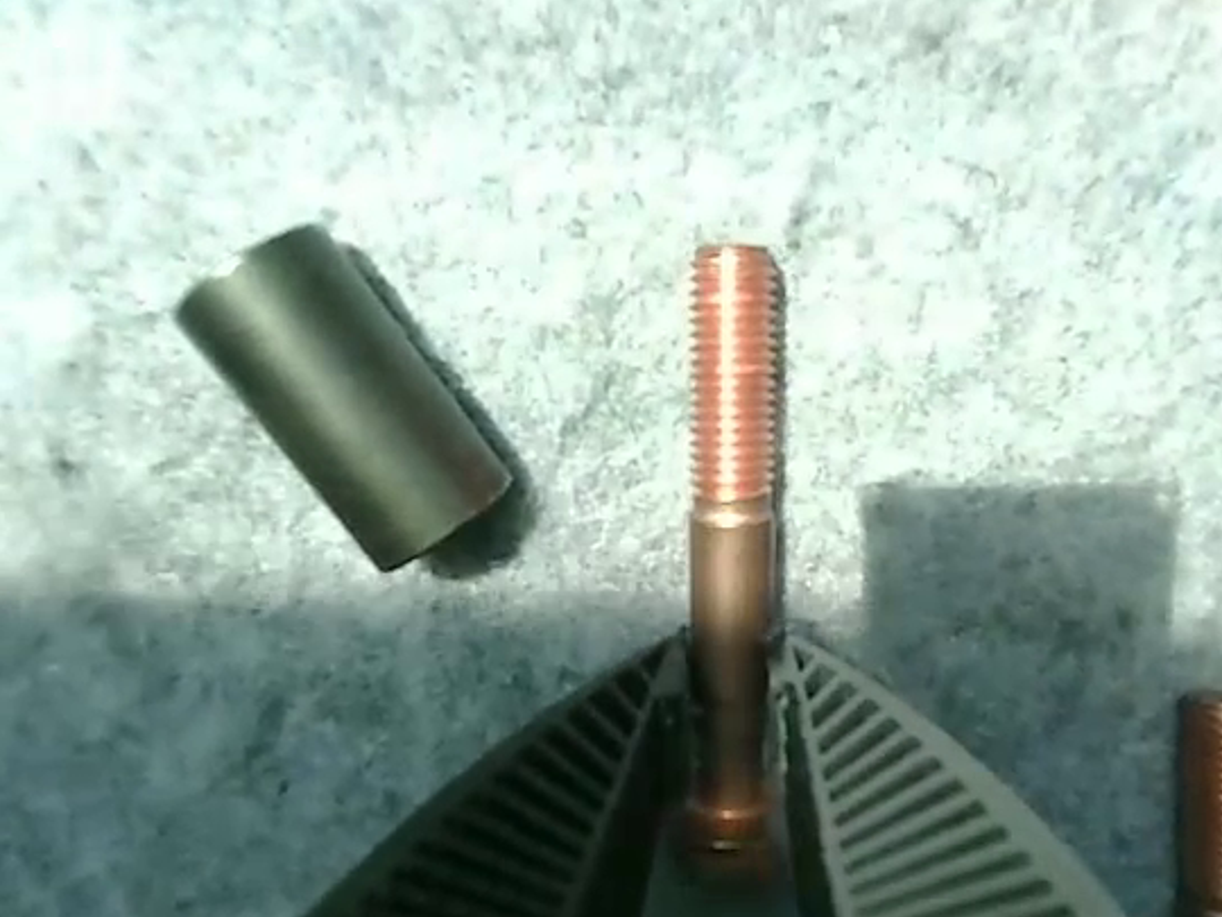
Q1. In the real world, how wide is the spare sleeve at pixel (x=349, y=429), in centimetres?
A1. roughly 1.8 cm

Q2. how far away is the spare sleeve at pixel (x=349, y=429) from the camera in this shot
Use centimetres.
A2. roughly 10.6 cm

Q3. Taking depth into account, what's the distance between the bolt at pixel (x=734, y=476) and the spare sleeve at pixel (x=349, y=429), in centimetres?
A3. roughly 4.2 cm

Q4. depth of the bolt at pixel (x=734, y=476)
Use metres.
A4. roughly 0.118 m

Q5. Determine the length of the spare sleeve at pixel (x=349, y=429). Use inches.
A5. roughly 1.3 in

